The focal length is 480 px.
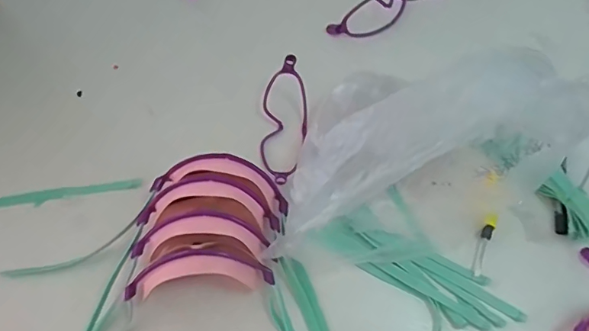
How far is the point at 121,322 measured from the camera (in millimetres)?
520

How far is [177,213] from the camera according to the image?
52.0cm

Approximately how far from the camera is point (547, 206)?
589mm

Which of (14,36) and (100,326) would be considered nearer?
(100,326)

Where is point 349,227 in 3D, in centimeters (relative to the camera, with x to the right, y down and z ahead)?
(6.4, 7.3, 56.3)

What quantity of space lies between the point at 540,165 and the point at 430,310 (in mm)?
201

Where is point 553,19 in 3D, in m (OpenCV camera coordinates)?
(0.395, -0.223, 0.727)

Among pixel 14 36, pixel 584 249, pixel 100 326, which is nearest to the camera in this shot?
pixel 100 326

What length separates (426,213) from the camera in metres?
0.575

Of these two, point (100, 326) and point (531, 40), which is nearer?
point (100, 326)

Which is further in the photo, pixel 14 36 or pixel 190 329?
pixel 14 36

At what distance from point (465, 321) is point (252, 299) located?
238 mm

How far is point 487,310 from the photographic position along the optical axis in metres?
0.536

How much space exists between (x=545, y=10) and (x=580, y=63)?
10.0 cm

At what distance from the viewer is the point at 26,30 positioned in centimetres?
81.0

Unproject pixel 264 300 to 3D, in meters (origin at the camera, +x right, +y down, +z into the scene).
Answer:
(-0.033, 0.150, 0.527)

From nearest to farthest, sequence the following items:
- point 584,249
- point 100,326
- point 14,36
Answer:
point 100,326 → point 584,249 → point 14,36

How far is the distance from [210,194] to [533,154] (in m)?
0.362

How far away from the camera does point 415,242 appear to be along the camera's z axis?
22.01 inches

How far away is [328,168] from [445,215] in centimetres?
20.3

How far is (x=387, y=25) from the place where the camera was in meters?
0.724

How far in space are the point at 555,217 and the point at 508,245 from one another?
0.243 ft

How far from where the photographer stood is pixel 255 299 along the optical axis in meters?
0.527
